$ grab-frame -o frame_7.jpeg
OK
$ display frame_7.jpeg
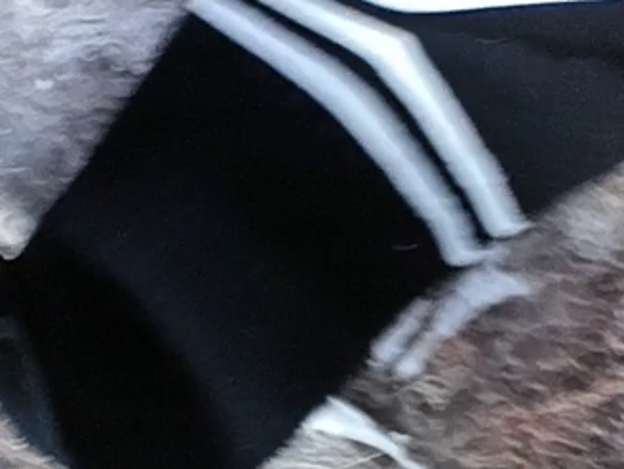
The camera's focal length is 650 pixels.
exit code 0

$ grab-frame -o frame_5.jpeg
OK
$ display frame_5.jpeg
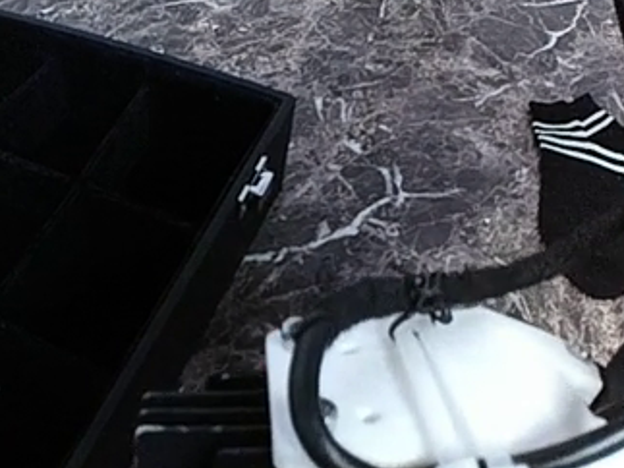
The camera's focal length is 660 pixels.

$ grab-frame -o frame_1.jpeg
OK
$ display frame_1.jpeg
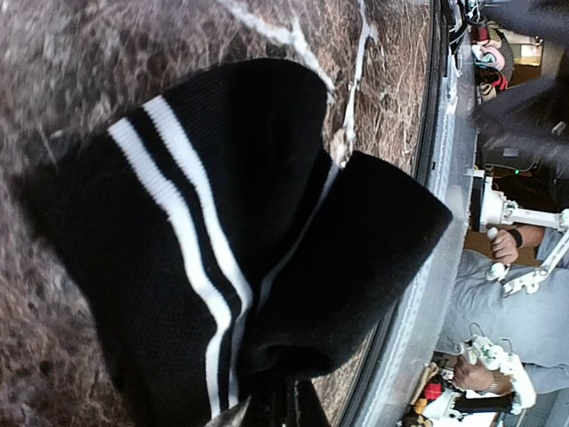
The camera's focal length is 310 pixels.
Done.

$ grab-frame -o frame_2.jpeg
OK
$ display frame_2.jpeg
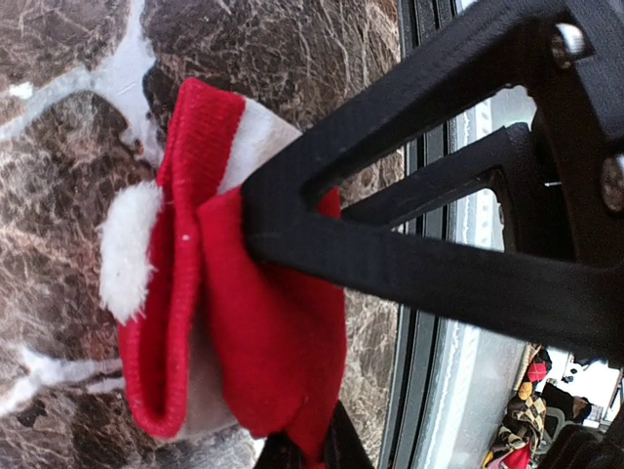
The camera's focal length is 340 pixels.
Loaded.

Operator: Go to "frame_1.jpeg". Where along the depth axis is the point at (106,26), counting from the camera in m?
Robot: 0.042 m
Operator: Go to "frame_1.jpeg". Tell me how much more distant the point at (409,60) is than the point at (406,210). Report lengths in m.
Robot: 0.090 m
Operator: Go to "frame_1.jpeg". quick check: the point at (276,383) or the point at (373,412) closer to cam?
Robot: the point at (276,383)
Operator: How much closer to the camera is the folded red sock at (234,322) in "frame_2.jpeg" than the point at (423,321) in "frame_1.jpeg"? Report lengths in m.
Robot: 0.258 m
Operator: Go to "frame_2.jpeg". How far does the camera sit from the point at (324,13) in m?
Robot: 0.099 m
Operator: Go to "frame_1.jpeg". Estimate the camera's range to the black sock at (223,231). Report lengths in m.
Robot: 0.066 m
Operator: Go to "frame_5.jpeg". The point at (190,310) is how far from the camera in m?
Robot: 0.298 m
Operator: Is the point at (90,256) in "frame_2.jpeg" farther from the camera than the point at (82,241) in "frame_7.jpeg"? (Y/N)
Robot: N
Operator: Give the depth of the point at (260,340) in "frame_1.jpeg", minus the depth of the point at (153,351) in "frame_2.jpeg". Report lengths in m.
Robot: 0.021 m
